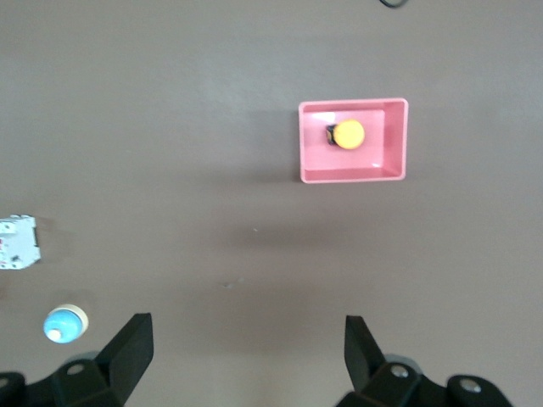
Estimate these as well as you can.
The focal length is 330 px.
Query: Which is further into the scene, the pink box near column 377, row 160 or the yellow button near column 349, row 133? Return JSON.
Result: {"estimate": "pink box"}
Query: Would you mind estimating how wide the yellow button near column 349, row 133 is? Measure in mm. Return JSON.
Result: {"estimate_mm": 40}
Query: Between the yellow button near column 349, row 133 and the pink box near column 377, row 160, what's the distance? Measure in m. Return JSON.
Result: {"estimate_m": 0.110}
